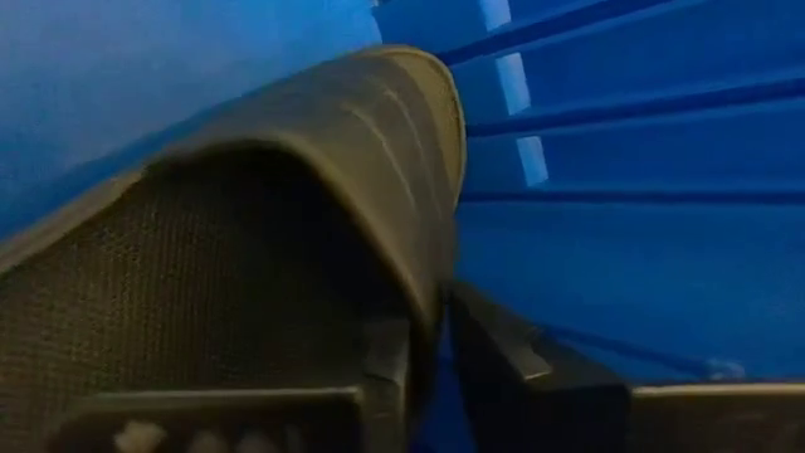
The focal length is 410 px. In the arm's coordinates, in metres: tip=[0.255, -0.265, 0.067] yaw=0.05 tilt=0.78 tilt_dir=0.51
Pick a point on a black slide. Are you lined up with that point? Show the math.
Black slide: pixel (252, 189)
Where the gripper would land if it went straight down: (359, 276)
Error right in the picture ≈ -0.032 m
Error up in the picture ≈ 0.028 m
Picture right, in the arm's axes = (cos(yaw), sin(yaw)) = (cos(0.05), sin(0.05)) = (0.999, 0.050)
Picture up, in the arm's axes = (-sin(yaw), cos(yaw)) = (-0.050, 0.999)
Move = error right * picture right + error up * picture up = -0.032 * (0.999, 0.050) + 0.028 * (-0.050, 0.999) = (-0.033, 0.026) m
Target = tip + move = (0.255, -0.265) + (-0.033, 0.026) = (0.222, -0.239) m
Length of the move = sqrt((-0.033)^2 + 0.026^2) = 0.042 m
Lined up (within 0.02 m)? 0.042 >= 0.02, so no
